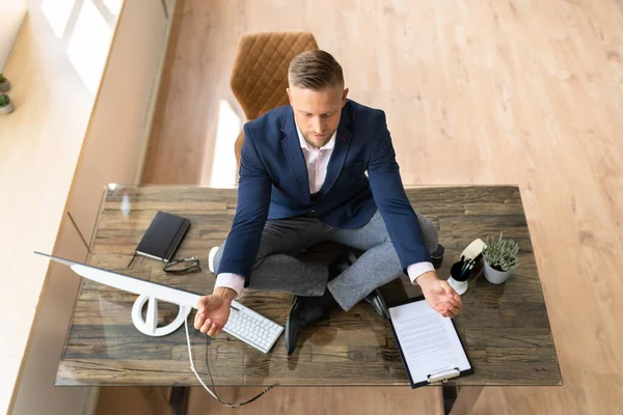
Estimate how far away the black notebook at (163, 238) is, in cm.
200.8
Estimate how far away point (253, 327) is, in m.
1.79
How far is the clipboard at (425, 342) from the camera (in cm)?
166.9
